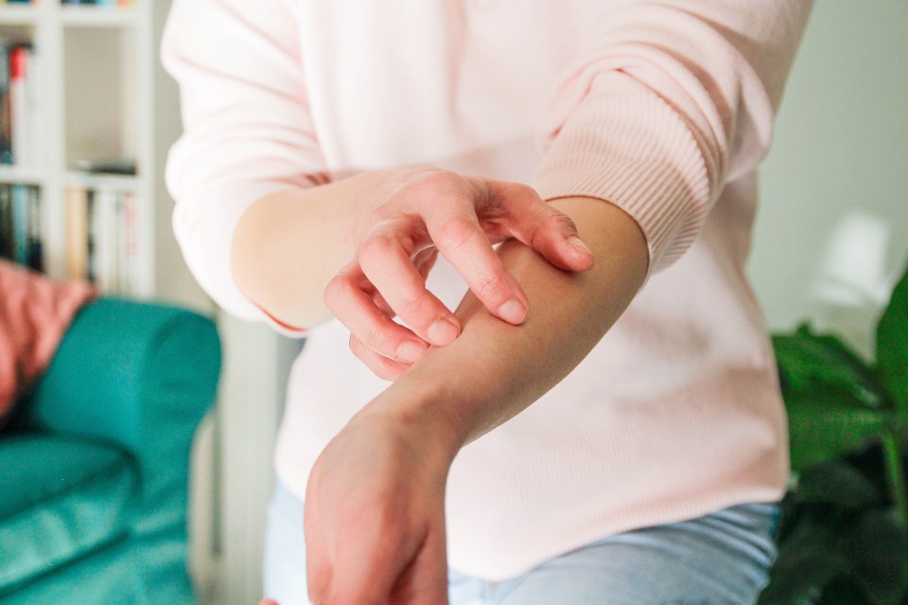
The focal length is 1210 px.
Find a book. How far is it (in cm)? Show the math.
Position in the image: (19, 106)
Endpoints: (17, 46), (20, 165)
Span in pixels = sqrt((20 - 17)^2 + (165 - 46)^2) = 119 px
True span ≈ 18.7 cm
Distance from the camera = focal length * true span / span in pixels = 1210 * 18.7 / 119 = 190.1 cm
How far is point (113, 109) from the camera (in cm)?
195.6
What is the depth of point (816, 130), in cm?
194.3
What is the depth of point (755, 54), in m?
0.843
